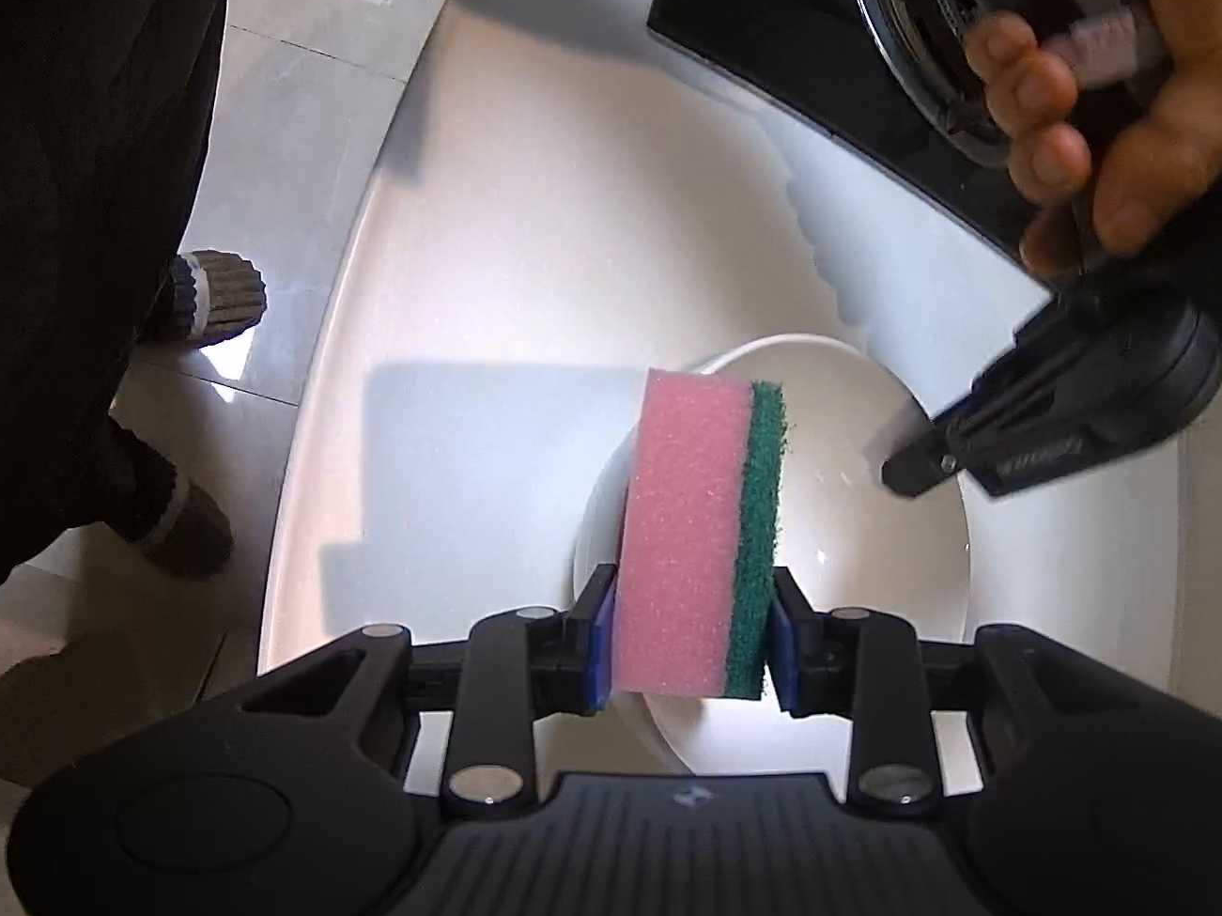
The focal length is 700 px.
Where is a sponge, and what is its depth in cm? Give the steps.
Pixel: (703, 491)
Edges: (683, 695), (715, 376)
Size in the image = √((715 - 683)² + (695 - 376)²) = 321 px
Real size ≈ 6.0 cm
Distance from the camera = focal length × real size / size in the image = 700 × 6.0 / 321 = 13.1 cm
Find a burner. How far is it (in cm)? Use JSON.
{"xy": [917, 8], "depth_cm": 39.3}
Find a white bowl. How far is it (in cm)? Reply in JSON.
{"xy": [854, 543], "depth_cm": 25.3}
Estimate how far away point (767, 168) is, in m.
0.322
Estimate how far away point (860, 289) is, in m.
0.346
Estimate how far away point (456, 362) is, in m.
0.229
